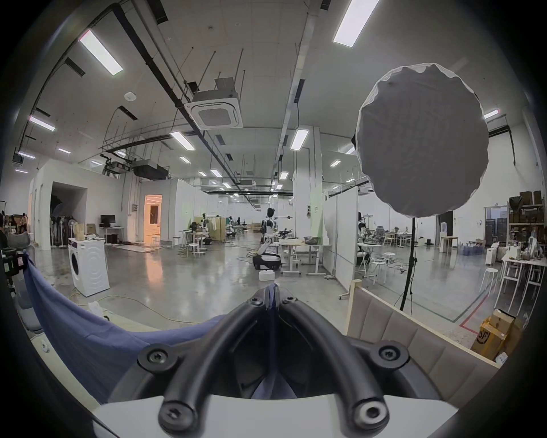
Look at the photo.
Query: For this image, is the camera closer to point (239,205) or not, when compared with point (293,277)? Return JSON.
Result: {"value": false}
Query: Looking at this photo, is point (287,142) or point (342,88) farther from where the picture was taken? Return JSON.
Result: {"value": "point (287,142)"}
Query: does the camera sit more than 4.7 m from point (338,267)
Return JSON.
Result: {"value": false}
